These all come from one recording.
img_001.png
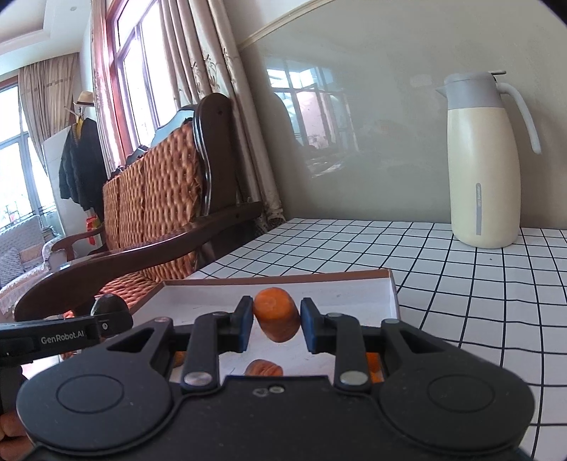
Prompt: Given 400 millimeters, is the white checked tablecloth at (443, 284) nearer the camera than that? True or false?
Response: True.

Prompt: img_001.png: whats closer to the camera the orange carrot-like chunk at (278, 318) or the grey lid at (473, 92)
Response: The orange carrot-like chunk.

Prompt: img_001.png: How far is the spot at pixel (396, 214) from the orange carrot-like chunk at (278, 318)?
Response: 517 millimeters.

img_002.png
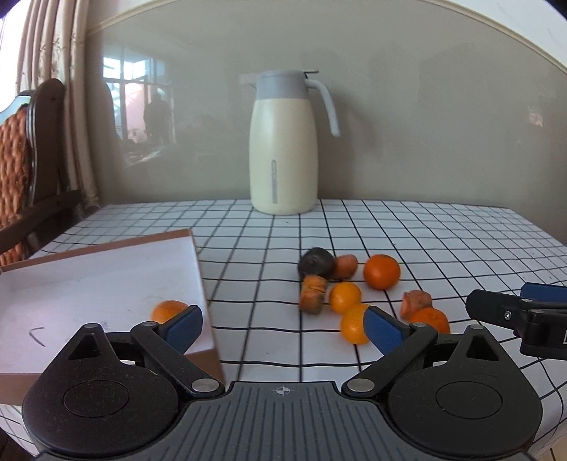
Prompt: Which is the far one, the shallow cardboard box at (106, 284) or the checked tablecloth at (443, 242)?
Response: The checked tablecloth.

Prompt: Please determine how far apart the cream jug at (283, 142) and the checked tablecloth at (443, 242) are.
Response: 323 millimeters.

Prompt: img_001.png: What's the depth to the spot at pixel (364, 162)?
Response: 566 millimeters.

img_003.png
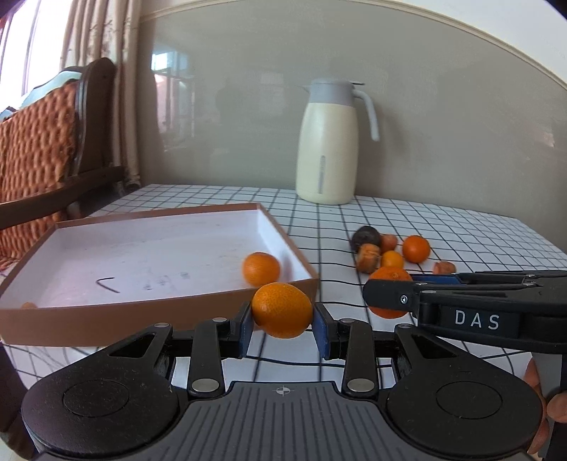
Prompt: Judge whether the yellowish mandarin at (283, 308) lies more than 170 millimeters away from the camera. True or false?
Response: False.

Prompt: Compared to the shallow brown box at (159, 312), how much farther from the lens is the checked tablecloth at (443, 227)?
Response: 299 millimeters.

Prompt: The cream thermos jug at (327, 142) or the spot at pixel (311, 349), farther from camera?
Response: The cream thermos jug at (327, 142).

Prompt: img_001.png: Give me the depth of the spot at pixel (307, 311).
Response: 113 millimeters.

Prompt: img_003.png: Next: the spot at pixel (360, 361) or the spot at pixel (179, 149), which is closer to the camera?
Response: The spot at pixel (360, 361).

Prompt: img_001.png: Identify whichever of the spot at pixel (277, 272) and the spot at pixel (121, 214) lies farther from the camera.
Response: The spot at pixel (121, 214).

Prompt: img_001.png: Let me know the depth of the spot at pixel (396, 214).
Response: 556 millimeters.

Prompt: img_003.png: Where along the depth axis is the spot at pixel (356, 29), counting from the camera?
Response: 494 millimeters.

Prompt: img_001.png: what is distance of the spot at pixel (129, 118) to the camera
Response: 1630 millimeters.

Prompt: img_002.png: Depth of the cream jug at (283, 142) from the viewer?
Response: 437 millimeters.

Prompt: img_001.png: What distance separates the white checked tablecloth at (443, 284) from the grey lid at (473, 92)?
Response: 279 millimeters.

